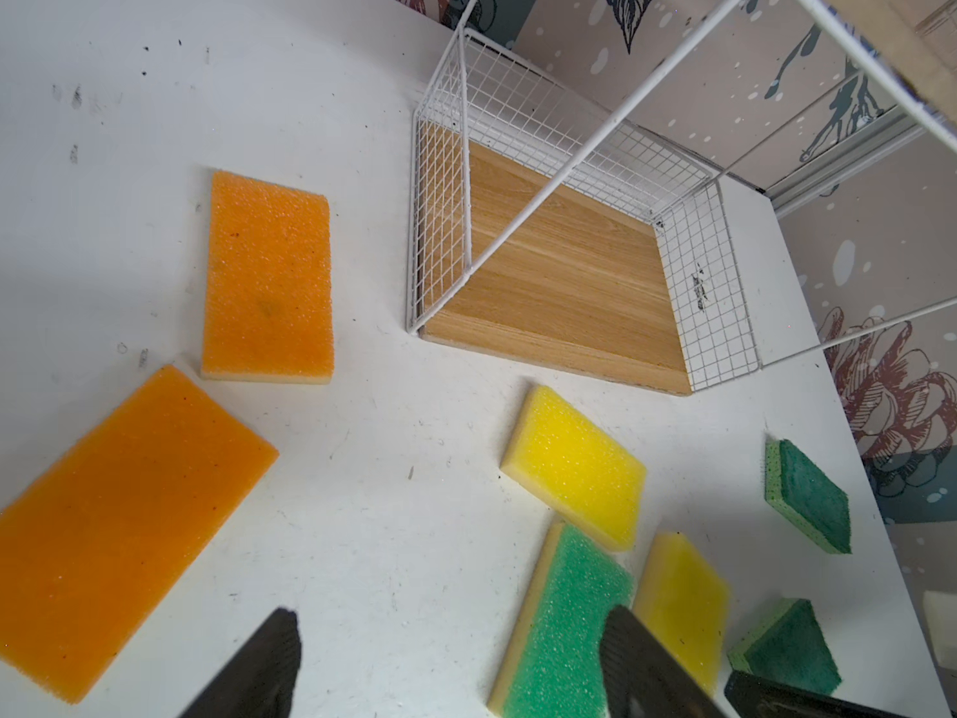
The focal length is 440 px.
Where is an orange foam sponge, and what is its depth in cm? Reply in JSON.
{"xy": [267, 294], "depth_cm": 24.9}
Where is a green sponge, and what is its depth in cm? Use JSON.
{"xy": [800, 490], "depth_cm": 45.6}
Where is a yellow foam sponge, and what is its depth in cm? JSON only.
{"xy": [568, 463], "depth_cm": 31.9}
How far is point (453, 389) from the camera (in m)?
0.314
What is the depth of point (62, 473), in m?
0.186
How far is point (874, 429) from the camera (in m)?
0.638
